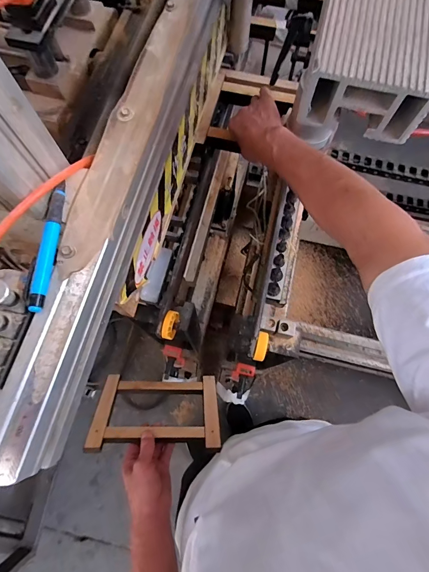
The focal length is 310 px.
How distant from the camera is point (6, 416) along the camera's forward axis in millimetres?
234

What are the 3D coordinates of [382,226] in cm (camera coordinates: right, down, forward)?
(16.6, -5.8, 30.7)

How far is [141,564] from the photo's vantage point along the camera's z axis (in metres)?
0.427

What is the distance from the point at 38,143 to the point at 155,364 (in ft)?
4.595

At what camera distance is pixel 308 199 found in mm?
393

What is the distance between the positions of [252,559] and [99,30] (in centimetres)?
89.2

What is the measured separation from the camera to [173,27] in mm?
366

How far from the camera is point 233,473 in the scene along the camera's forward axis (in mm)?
434

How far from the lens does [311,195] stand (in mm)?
385

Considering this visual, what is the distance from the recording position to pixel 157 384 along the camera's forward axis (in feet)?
2.273

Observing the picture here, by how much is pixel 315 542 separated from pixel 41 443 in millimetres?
221

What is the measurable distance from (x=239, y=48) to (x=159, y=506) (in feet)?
2.708

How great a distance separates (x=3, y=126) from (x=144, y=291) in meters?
0.335

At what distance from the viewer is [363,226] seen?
0.321 metres

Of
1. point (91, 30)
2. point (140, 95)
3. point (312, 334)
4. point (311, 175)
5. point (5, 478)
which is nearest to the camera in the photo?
point (5, 478)

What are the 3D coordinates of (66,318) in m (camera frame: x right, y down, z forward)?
(-0.127, 0.028, 0.266)

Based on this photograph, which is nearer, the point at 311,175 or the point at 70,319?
the point at 70,319

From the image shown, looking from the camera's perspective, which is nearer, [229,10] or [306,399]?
[229,10]

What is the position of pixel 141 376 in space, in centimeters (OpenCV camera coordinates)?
(-35.6, 44.4, 152.7)

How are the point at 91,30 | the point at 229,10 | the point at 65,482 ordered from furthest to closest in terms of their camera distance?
the point at 65,482 > the point at 91,30 > the point at 229,10

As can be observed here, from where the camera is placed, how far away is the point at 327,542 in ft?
0.651

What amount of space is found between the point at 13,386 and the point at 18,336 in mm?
39

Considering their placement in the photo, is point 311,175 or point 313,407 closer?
point 311,175
